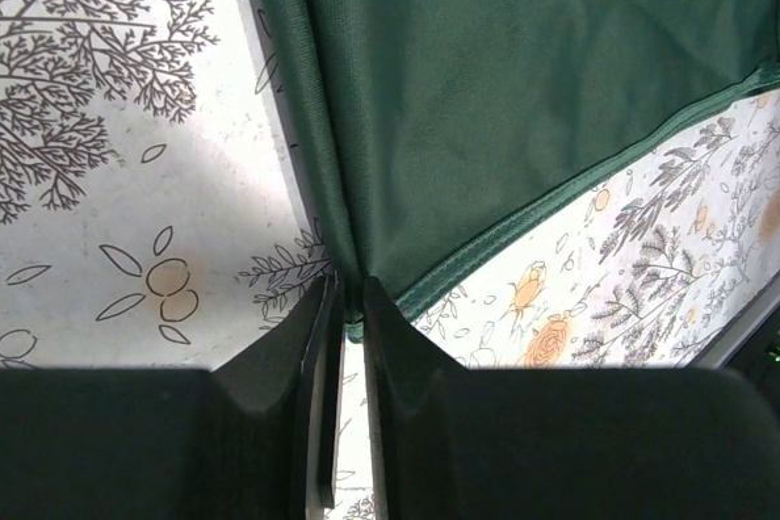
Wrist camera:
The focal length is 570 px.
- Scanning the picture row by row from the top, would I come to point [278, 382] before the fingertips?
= no
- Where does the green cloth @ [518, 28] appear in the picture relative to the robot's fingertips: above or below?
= above
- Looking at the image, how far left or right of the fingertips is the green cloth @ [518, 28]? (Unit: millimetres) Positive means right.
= 49
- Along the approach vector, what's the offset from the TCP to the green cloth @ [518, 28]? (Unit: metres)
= 0.063
